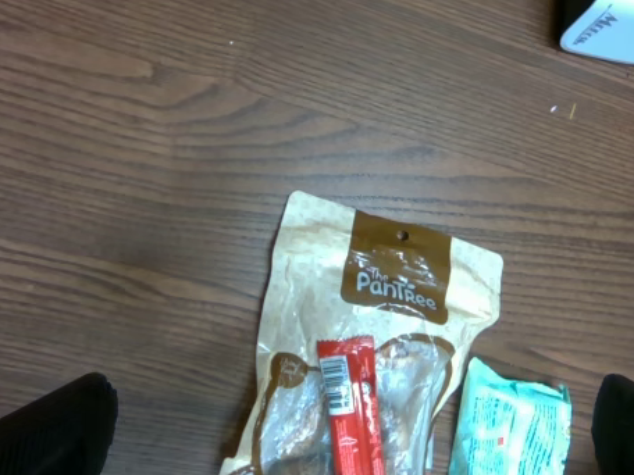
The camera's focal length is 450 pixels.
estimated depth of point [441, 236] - 30.0 cm.
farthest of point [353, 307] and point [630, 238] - Point [630, 238].
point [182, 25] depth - 28.3 cm.
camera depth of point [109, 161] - 27.4 cm.
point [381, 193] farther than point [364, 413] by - 3.9 cm.
